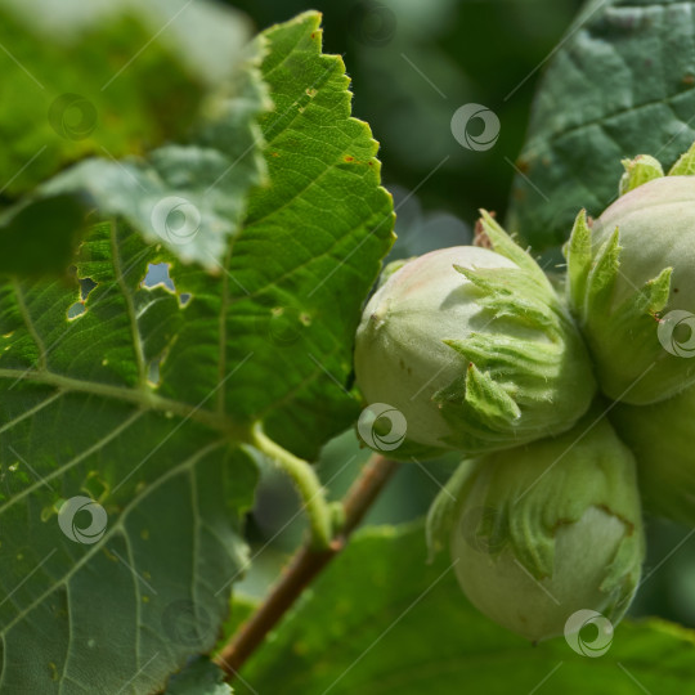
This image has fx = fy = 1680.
(1) Please tell me the depth of the brown branch located at 305,568 as seen from the camera. Report lengths in cm.
Solution: 16.9
(2) Work out how far the green hazelnut located at 472,350 is from the brown branch located at 305,568. Report lengths in cm.
Solution: 4.1
(3) Looking at this photo, what's the depth of the green hazelnut located at 472,350? Report lengths in cm.
Solution: 13.9
